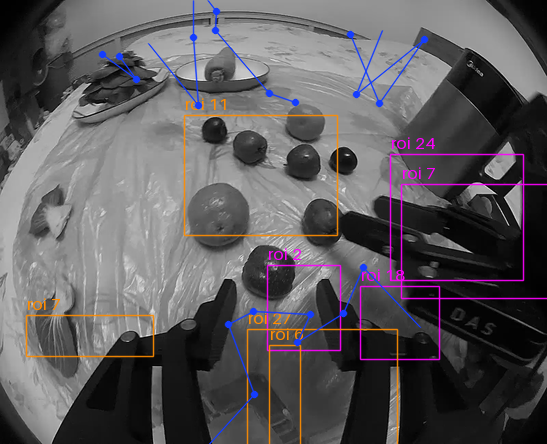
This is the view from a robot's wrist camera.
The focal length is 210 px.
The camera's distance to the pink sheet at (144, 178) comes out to 6.1 inches.
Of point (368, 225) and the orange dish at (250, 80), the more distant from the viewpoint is the orange dish at (250, 80).
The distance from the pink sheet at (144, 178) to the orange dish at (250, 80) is 9.1 inches.
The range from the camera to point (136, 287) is 4.6 inches.
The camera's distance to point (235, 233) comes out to 5.5 inches.
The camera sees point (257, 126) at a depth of 8.7 inches.
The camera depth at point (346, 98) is 12.1 inches.
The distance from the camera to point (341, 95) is 12.3 inches.
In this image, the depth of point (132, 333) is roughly 2.6 inches.
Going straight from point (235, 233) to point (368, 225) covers 3.3 inches.
